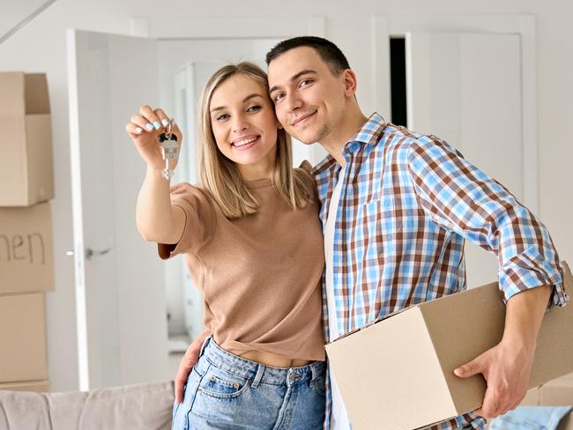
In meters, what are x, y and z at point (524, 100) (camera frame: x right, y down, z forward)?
(1.28, -0.62, 4.34)

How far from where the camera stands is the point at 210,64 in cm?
562

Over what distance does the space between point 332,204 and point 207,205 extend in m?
0.26

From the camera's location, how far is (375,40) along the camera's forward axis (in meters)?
4.20

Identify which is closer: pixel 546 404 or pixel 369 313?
pixel 369 313

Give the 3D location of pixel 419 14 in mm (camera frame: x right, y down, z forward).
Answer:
(699, -1057, 4234)

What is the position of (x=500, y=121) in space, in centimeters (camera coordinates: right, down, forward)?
(115, -51, 432)

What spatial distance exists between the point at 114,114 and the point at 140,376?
130 centimetres

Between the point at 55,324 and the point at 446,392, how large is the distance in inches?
129

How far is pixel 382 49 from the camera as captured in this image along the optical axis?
13.8 ft

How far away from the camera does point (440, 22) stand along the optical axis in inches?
167

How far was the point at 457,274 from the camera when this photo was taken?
1.48m

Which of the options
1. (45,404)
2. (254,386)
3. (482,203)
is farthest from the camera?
(45,404)

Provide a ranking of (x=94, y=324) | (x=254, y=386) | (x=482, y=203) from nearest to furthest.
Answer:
(x=482, y=203) < (x=254, y=386) < (x=94, y=324)

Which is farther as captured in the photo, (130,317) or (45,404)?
(130,317)

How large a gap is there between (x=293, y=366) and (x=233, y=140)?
1.57ft

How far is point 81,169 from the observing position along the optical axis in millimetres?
3447

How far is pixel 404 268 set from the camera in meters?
1.43

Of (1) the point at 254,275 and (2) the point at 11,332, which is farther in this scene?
(2) the point at 11,332

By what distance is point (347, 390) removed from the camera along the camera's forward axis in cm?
130

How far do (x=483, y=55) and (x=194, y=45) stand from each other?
2503mm

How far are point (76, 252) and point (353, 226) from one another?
226cm

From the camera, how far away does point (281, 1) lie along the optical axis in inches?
164
